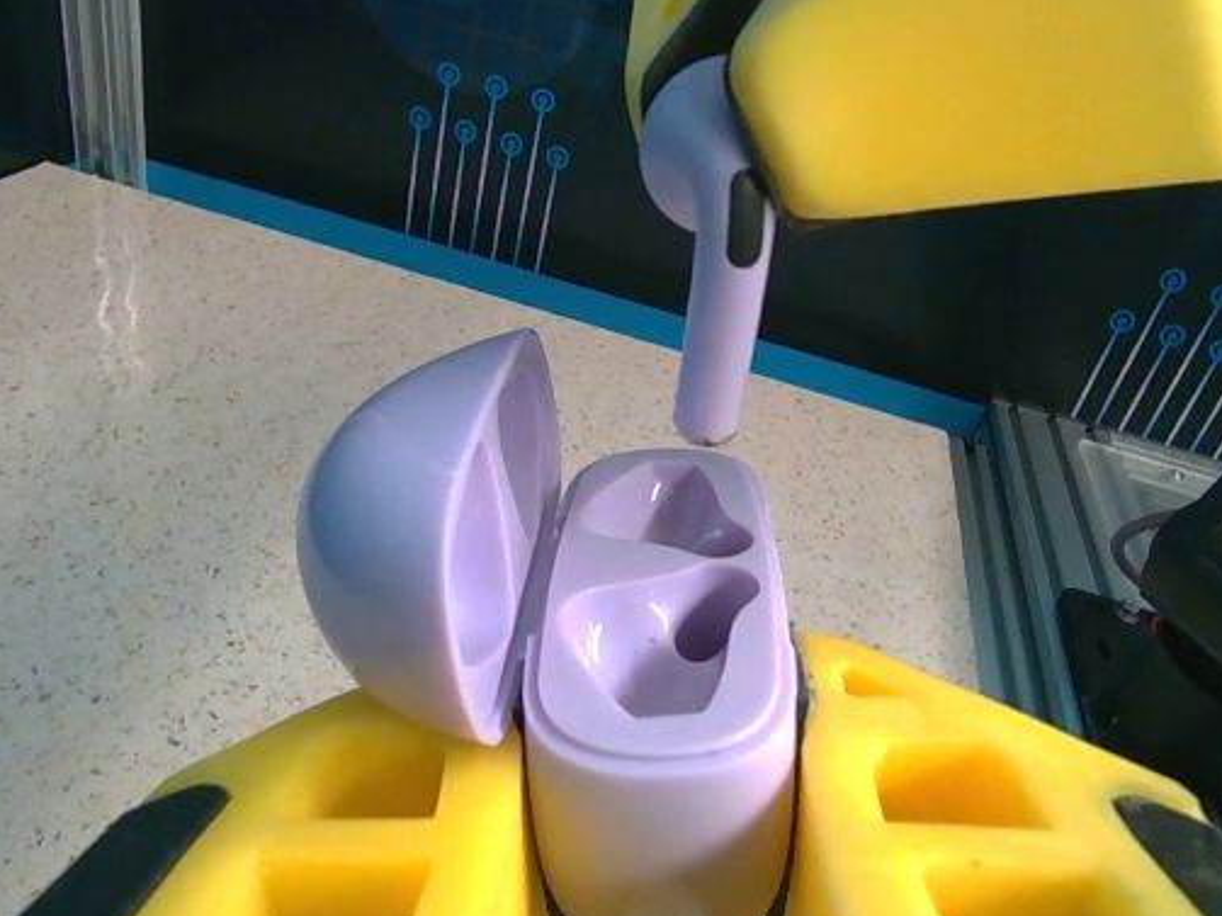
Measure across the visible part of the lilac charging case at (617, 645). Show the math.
Real span ≈ 4.5 cm
Opposite edges: (386, 390), (789, 835)
Apparent span = √((789 - 386)² + (835 - 390)²) = 600 px
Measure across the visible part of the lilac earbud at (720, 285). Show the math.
Real span ≈ 3.1 cm
Opposite edges: (690, 65), (739, 422)
Apparent span = √((739 - 690)² + (422 - 65)²) = 360 px
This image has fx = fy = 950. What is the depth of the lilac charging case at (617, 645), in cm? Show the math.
Distance from the camera = focal length × real span / apparent span = 950 × 4.5 / 600 = 7.1 cm
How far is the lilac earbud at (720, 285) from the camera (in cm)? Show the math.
Distance from the camera = focal length × real span / apparent span = 950 × 3.1 / 360 = 8.2 cm
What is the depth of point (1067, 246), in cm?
65.9
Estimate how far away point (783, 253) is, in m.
0.71
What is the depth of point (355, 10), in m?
0.69
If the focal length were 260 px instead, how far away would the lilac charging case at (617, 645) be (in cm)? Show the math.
Distance from the camera = focal length × real span / apparent span = 260 × 4.5 / 600 = 1.9 cm
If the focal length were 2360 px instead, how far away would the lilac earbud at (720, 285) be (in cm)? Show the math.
Distance from the camera = focal length × real span / apparent span = 2360 × 3.1 / 360 = 20.3 cm
